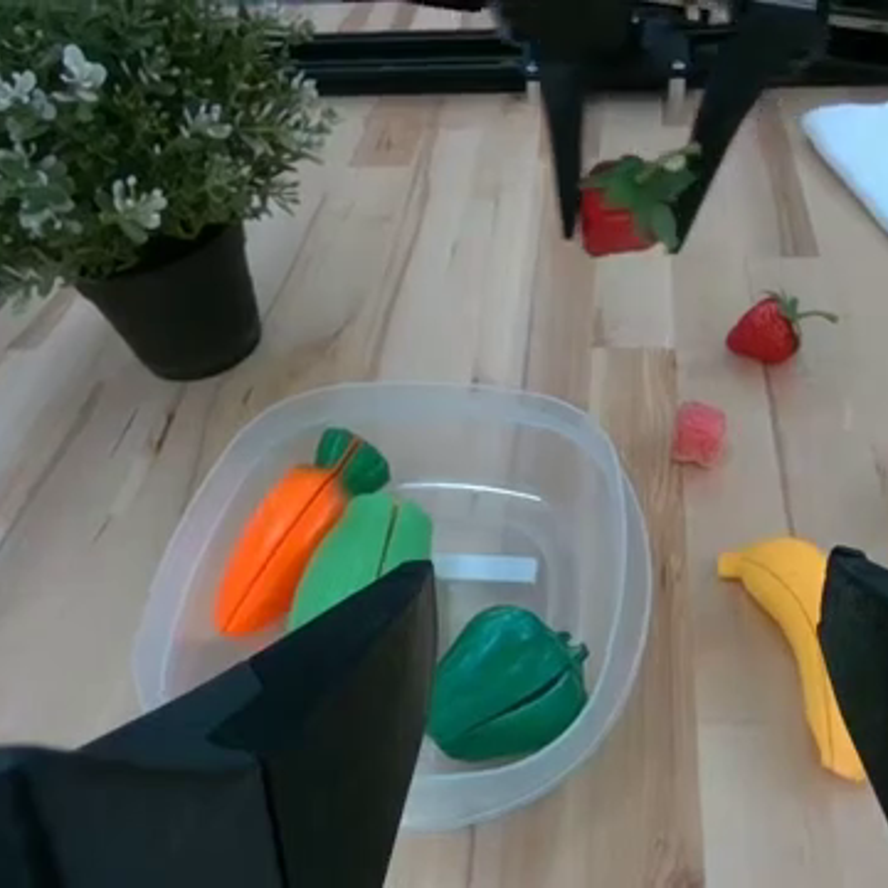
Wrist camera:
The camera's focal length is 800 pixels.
Please say if the dark green pepper near (501, 684) is on the left or right of the tool.
left
How far does the TCP still need to travel forward to reach the level of the carrot near (277, 543) in centimetres? Just the number.
17.5
i need the depth for the dark green pepper near (501, 684)
Give it in centimetres. Just the number.
25.5
hmm, the carrot near (277, 543)... left of my hand or right?
left
